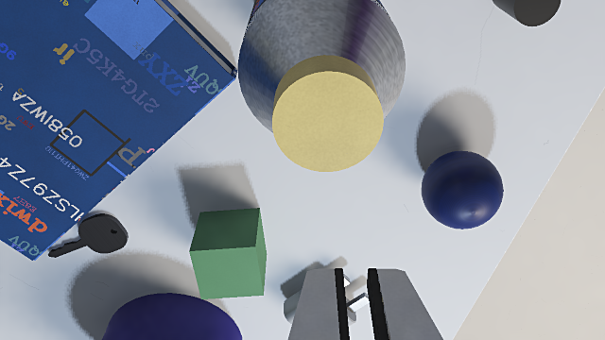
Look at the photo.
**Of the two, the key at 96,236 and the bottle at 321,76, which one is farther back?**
The key.

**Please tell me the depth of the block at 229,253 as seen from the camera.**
27.7 centimeters.

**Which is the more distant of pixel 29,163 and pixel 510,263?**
Pixel 510,263.

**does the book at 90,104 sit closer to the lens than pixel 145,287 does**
Yes.

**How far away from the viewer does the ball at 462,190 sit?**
25.4 centimeters.

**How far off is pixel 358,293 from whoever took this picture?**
34.4 centimeters.

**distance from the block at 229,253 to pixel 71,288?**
13.5 centimeters.

